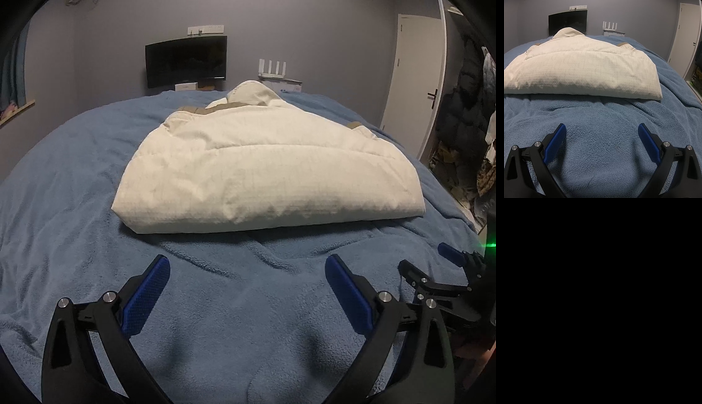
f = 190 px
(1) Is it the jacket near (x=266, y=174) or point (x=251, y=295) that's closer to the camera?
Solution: Point (x=251, y=295)
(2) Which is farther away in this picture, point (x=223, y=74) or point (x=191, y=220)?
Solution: Point (x=223, y=74)
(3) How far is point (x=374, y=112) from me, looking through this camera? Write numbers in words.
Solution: One hundred seventy-two centimetres
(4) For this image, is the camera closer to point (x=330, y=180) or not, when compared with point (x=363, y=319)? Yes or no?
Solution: No
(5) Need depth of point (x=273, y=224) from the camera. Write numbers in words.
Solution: Twenty centimetres
